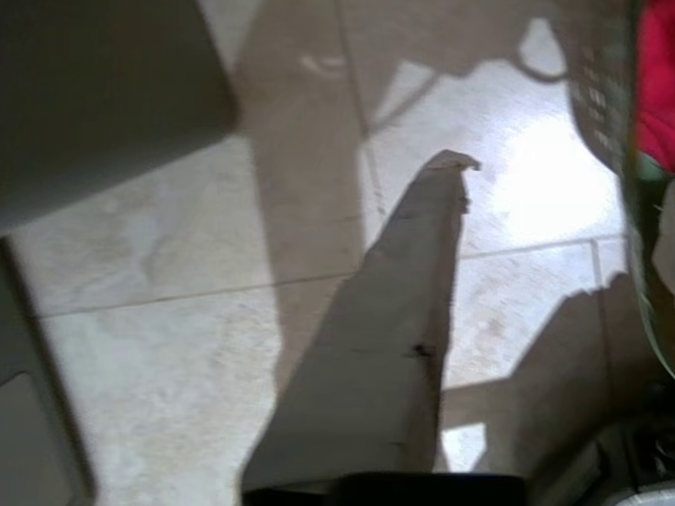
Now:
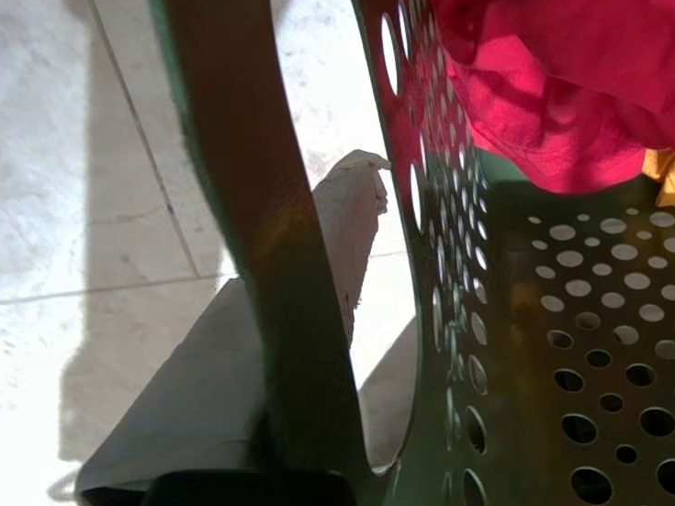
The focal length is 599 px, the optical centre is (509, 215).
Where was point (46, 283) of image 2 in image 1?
[289, 271]
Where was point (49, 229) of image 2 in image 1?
[297, 228]
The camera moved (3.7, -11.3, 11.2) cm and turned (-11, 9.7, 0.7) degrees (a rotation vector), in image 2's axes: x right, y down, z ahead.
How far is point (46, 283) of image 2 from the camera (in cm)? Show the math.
Match in image 1: (289, 271)
Lens distortion: small
Corrected for the turn = (289, 271) rotated by (11, -9.7, -0.7) degrees = (165, 159)
Parallax in y = 159 - 283 = -124 px
Pixels from centre = 159 - 215 = -56 px
Depth = (focal length * move down - pixels from centre * move ahead) / parallax = (599 * (-11.3) - (-56) * 11.2) / (-124) = (-6768.7 - (-627.2)) / (-124) = -6141.5 / (-124) = 49.5 cm
